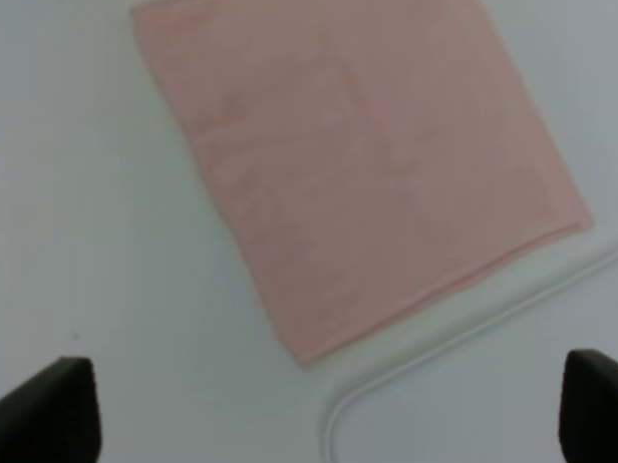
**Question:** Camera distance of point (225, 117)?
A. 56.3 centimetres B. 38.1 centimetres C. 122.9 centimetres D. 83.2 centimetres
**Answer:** B. 38.1 centimetres

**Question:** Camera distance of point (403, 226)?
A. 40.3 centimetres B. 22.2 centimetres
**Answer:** A. 40.3 centimetres

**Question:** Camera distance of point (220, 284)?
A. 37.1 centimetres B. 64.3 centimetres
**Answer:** A. 37.1 centimetres

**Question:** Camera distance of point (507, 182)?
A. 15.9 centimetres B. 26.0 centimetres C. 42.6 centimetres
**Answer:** C. 42.6 centimetres

